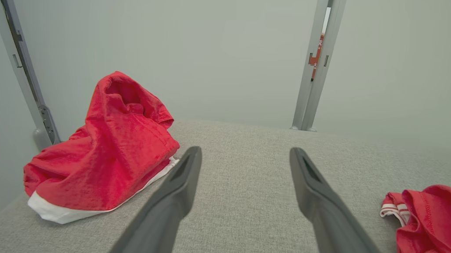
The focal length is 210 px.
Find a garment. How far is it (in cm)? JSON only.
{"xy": [88, 172], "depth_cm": 22.7}
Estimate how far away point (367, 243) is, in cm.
6.1
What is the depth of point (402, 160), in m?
0.39
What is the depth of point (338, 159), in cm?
37.0
